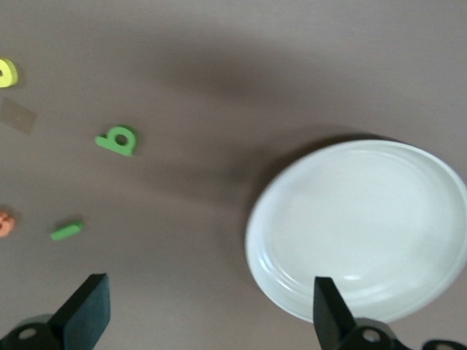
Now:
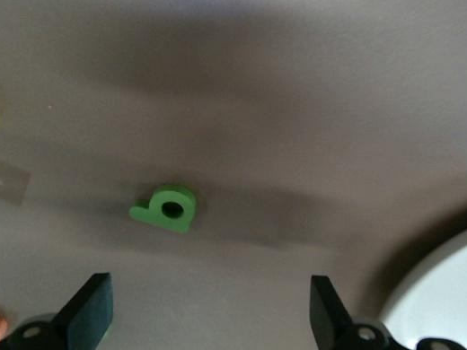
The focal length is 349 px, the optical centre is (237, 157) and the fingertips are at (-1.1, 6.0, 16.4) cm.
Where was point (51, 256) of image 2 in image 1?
[44, 170]
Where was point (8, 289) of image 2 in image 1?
[16, 194]
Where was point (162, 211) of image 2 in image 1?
[114, 140]
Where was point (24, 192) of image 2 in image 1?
[32, 126]
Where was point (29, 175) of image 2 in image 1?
[36, 115]
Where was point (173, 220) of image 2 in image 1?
[121, 146]
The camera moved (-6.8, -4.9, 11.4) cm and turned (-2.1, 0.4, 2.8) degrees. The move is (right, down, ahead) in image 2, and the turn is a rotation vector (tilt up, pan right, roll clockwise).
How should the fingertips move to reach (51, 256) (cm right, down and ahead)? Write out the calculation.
Same point in image 1: (44, 170)
Lens distortion: small
Corrected for the turn = (44, 170) rotated by (2.1, -0.4, -2.8) degrees = (42, 167)
Shift in y = 167 - 256 = -89 px
Pixels from centre = 167 - 157 = 10 px
Depth = (focal length · move down - pixels from centre · move ahead) / shift = (349 · (-4.9) - 10 · 11.4) / (-89) = (-1710.1 - 114) / (-89) = -1824.1 / (-89) = 20.5 cm
Right of the camera = (x - centre x) · depth / focal length = (51 - 237) · 20.5 / 349 = -10.9 cm
Down from the camera = (y - centre y) · depth / focal length = (256 - 157) · 20.5 / 349 = 5.8 cm
From the fingertips = (right, down, depth) - fingertips = (-10.9, 5.8, 20.5) - (-1.1, 6.0, 16.4) = (-9.8, -0.2, 4.1) cm
Between the fingers? no
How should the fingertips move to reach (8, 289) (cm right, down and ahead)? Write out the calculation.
Same point in image 1: (16, 194)
Lens distortion: small
Corrected for the turn = (16, 194) rotated by (2.1, -0.4, -2.8) degrees = (15, 192)
Shift in y = 192 - 289 = -97 px
Pixels from centre = 192 - 157 = 35 px
Depth = (focal length · move down - pixels from centre · move ahead) / shift = (349 · (-4.9) - 35 · 11.4) / (-97) = (-1710.1 - 399) / (-97) = -2109.1 / (-97) = 21.7 cm
Right of the camera ≈ -14.4 cm
Down from the camera ≈ 8.4 cm
From the fingertips = (right, down, depth) - fingertips = (-14.4, 8.4, 21.7) - (-1.1, 6.0, 16.4) = (-13.3, 2.4, 5.3) cm
Between the fingers? no
